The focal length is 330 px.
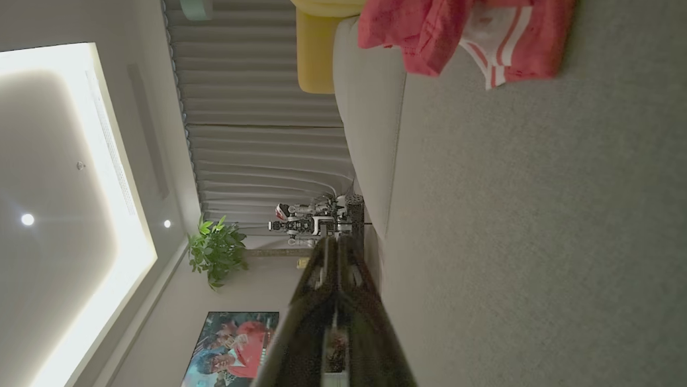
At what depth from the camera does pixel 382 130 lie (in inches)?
29.17

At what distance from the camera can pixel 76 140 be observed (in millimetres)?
2566

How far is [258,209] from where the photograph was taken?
4.576 meters

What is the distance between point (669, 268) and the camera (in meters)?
0.123

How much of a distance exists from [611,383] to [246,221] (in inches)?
187.88

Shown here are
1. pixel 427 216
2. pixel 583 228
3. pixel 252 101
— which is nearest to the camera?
pixel 583 228

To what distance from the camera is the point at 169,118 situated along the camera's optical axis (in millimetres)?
3957

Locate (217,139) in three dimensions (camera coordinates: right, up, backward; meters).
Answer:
(-1.585, 0.674, -4.109)

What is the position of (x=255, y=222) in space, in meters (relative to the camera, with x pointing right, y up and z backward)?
(-1.282, -0.431, -4.682)

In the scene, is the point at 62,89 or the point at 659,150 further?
the point at 62,89

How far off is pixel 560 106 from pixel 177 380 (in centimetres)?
335.8

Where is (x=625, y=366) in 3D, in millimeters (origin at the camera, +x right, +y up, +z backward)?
(126, -77, -139)

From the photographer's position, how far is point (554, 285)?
174mm

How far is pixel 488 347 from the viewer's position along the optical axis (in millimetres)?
228

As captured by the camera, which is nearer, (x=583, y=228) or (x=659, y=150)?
(x=659, y=150)

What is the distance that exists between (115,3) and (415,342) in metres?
4.124

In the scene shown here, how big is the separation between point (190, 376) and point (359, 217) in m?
2.114

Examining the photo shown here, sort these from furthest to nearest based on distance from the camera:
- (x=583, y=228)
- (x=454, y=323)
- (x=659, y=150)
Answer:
(x=454, y=323) > (x=583, y=228) > (x=659, y=150)

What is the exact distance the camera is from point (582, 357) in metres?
0.158

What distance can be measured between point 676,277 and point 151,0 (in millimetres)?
4440

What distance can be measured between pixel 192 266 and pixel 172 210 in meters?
0.981

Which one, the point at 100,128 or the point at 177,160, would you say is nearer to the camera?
the point at 100,128

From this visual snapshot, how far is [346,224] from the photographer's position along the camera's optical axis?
3.346 metres
